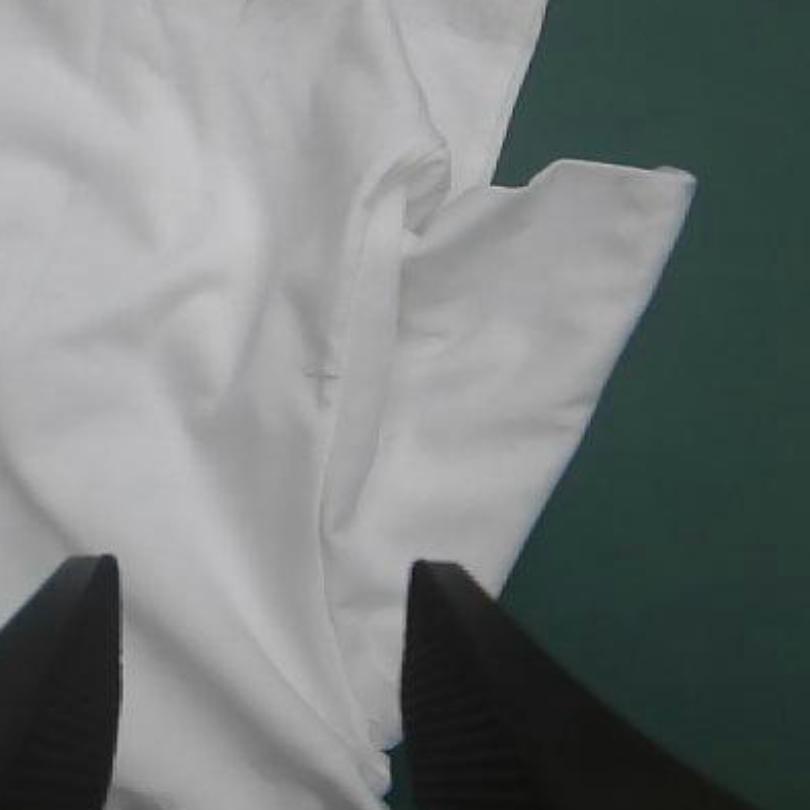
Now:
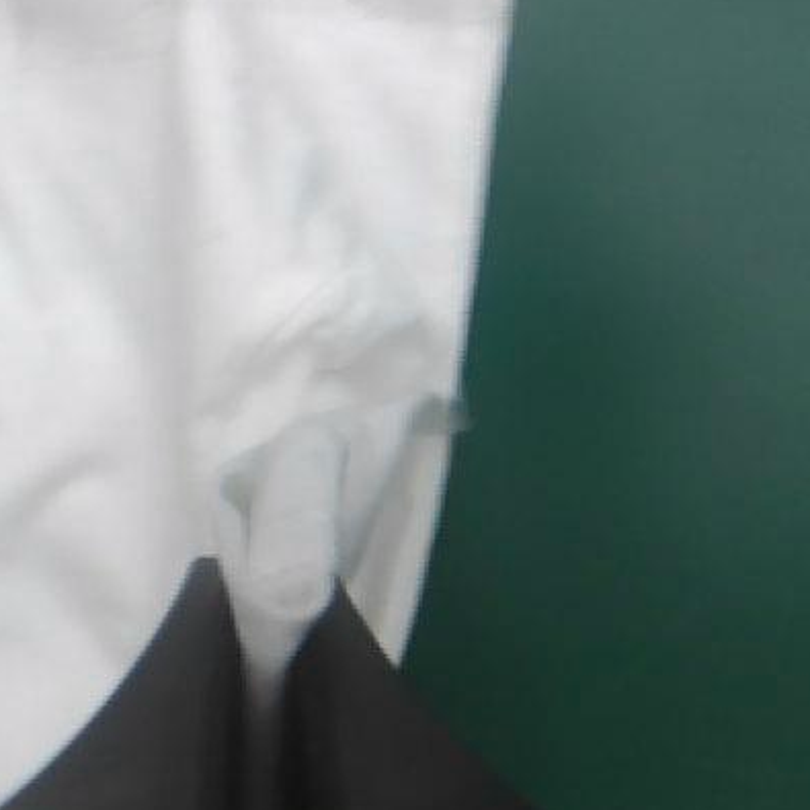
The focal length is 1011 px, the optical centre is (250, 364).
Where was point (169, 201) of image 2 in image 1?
[310, 119]
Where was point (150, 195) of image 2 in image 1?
[298, 114]
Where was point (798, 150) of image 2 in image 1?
[692, 144]
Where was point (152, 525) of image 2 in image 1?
[249, 332]
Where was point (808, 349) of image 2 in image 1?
[690, 263]
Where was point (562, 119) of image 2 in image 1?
[559, 107]
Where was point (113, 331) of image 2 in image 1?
[253, 196]
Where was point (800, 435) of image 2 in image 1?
[681, 318]
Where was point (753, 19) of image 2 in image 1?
[673, 68]
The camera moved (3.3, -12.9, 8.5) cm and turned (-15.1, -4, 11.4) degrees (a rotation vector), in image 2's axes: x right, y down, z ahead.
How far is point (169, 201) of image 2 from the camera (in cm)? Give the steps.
In image 1: (310, 119)
Lens distortion: small
Corrected for the turn = (310, 119) rotated by (15.1, 4, -11.4) degrees = (308, -206)
Parallax in y = -206 - 201 = -407 px
Pixels from centre = -206 - 364 = -570 px
Depth = (focal length * move down - pixels from centre * move ahead) / parallax = (1011 * (-12.9) - (-570) * 8.5) / (-407) = (-13041.9 - (-4845)) / (-407) = -8196.9 / (-407) = 20.1 cm
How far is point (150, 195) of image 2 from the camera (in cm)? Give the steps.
In image 1: (298, 114)
Lens distortion: small
Corrected for the turn = (298, 114) rotated by (15.1, 4, -11.4) degrees = (293, -209)
Parallax in y = -209 - 195 = -404 px
Pixels from centre = -209 - 364 = -573 px
Depth = (focal length * move down - pixels from centre * move ahead) / parallax = (1011 * (-12.9) - (-573) * 8.5) / (-404) = (-13041.9 - (-4870.5)) / (-404) = -8171.4 / (-404) = 20.2 cm
